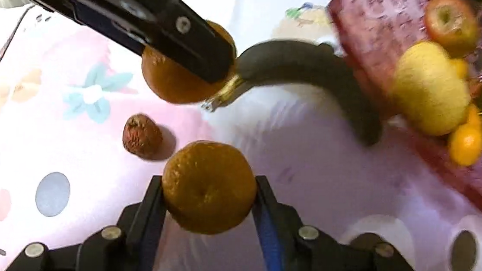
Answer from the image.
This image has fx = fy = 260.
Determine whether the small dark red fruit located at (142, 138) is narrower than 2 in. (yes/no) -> yes
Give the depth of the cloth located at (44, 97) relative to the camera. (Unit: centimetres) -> about 25.4 cm
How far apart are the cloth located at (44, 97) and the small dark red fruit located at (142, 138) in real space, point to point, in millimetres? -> about 156 mm
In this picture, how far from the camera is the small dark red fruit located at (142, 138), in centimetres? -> about 18.5 cm
